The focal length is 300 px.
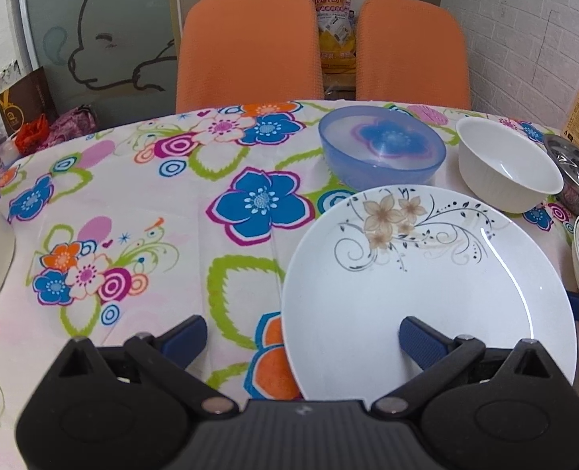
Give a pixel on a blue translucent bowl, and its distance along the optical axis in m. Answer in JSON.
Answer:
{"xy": [381, 149], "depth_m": 0.252}

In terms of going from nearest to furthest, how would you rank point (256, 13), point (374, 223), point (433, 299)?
point (433, 299) → point (374, 223) → point (256, 13)

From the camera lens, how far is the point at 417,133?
22.7 centimetres

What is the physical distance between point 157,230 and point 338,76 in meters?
0.994

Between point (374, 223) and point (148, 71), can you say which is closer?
point (374, 223)

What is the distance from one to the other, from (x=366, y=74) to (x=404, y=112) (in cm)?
44.0

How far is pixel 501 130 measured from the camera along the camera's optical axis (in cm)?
23.2

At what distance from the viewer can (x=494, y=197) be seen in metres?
0.201

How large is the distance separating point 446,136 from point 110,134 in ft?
1.359

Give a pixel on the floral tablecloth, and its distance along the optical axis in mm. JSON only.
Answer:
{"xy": [138, 205], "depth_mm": 225}

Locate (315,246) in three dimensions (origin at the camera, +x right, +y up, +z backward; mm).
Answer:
(14, -6, -159)

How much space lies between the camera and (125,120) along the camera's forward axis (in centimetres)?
120.5

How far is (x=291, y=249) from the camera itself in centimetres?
19.1

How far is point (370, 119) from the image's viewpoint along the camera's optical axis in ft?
0.802

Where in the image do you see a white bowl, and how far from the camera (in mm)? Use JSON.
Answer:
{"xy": [508, 165], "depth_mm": 239}

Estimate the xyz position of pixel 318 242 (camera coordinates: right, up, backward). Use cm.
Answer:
(1.6, -0.4, -16.2)

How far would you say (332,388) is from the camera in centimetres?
12.5

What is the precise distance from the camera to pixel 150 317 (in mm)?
160

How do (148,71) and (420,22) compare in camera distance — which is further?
(148,71)

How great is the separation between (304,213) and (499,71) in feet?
3.150
